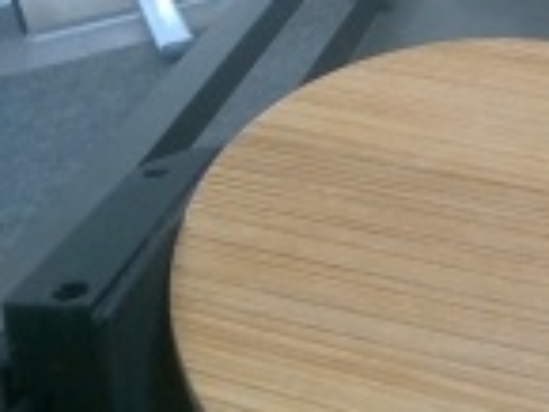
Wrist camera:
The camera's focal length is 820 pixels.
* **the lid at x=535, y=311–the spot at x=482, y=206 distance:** 12 millimeters
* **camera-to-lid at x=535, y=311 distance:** 62 millimeters
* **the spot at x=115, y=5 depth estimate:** 1742 millimeters
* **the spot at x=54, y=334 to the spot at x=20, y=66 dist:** 1652 millimeters
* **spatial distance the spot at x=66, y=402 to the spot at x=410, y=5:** 287 millimeters
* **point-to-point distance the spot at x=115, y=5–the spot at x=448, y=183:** 1752 millimeters
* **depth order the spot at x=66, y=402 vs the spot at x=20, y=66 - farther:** the spot at x=20, y=66
